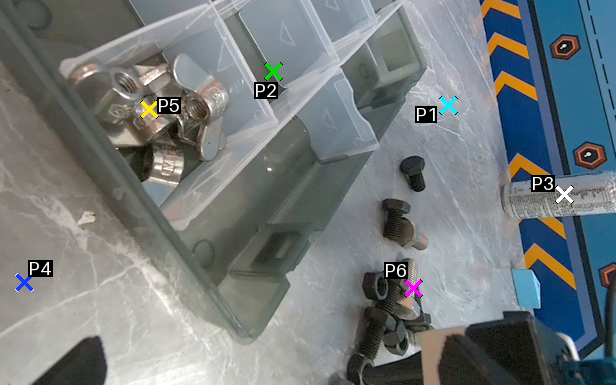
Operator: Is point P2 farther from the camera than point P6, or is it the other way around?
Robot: Point P6.
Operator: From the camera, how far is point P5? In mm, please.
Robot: About 161 millimeters.
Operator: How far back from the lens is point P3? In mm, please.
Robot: About 566 millimeters.
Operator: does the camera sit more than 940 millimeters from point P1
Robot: No.
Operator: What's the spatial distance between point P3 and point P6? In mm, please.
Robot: About 376 millimeters.
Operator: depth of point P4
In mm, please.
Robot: About 140 millimeters.
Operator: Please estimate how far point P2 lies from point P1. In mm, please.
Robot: About 345 millimeters.
